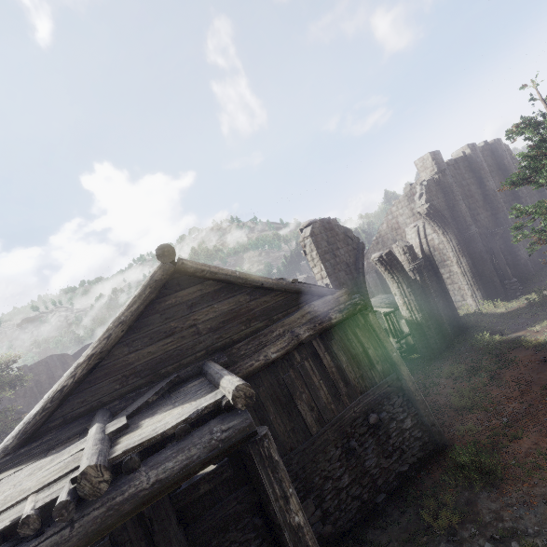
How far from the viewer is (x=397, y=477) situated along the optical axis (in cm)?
781

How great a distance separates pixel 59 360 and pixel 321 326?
6476 centimetres

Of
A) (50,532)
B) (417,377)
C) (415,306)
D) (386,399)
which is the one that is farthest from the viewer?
(415,306)

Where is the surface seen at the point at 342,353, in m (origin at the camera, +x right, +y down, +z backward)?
(1.93, 2.25, -8.22)

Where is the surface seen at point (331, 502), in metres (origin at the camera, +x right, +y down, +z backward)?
(1.41, 5.58, -7.09)

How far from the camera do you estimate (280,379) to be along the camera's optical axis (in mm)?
7525

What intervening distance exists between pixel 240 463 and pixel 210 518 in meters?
1.12

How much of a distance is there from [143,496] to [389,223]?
2608cm

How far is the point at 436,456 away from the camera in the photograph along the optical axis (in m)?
8.28

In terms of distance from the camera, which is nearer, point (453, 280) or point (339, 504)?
point (339, 504)

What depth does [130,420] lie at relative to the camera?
18.5 feet

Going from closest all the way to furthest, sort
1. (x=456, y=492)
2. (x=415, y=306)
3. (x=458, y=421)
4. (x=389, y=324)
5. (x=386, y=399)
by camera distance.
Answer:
1. (x=456, y=492)
2. (x=386, y=399)
3. (x=458, y=421)
4. (x=415, y=306)
5. (x=389, y=324)

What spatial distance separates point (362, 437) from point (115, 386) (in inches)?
246

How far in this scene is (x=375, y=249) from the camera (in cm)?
2834

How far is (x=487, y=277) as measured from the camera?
20.3 metres

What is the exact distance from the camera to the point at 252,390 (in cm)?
505

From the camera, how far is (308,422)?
735 cm

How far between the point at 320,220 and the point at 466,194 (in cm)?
1610

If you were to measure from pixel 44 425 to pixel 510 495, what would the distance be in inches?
384

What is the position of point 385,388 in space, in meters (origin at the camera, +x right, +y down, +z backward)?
(3.21, 3.30, -8.37)

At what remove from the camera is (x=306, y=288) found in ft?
27.5

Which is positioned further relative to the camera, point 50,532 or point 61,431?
point 61,431

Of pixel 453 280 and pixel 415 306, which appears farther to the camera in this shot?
pixel 453 280
